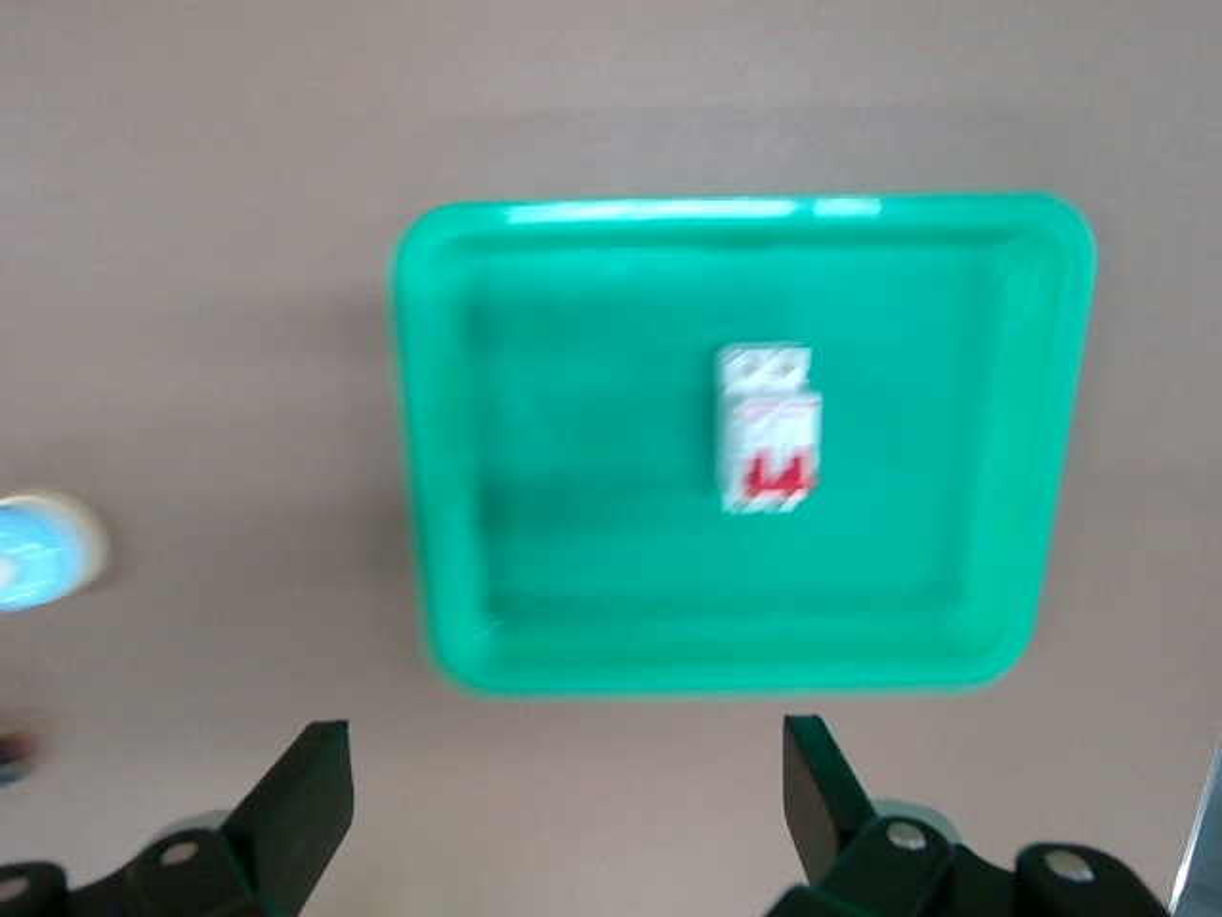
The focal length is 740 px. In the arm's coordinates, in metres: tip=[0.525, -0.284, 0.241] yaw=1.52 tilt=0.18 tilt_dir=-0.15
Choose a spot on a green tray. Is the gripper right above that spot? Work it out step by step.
Green tray: pixel (562, 325)
Going straight down, the gripper lands at: (598, 439)
Offset right in the picture ≈ -0.017 m
Offset up in the picture ≈ 0.061 m
Picture right, in the arm's axes = (cos(yaw), sin(yaw)) = (cos(1.52), sin(1.52)) = (0.051, 0.999)
Picture up, in the arm's axes = (-sin(yaw), cos(yaw)) = (-0.999, 0.051)
Move = offset right * picture right + offset up * picture up = -0.017 * (0.051, 0.999) + 0.061 * (-0.999, 0.051) = (-0.062, -0.014) m
New position = tip + move = (0.525, -0.284) + (-0.062, -0.014) = (0.463, -0.298) m
Length of the move = sqrt((-0.062)^2 + (-0.014)^2) = 0.064 m
Lined up (within 0.02 m)? 0.064 >= 0.02, so no
